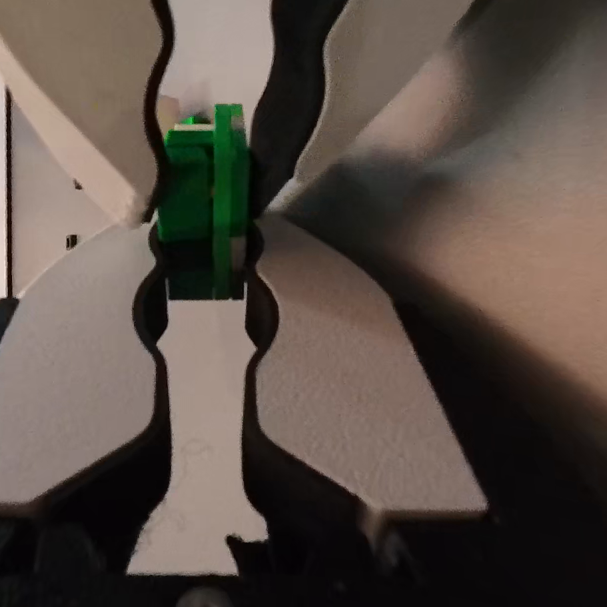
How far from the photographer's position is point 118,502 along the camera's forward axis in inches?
2.75

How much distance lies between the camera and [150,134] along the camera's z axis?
0.075m

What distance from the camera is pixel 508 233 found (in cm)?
9.9

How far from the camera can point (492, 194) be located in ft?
0.329

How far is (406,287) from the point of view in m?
0.115

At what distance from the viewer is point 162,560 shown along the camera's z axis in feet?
0.647

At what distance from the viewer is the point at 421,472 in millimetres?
74

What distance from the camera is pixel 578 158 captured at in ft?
0.296
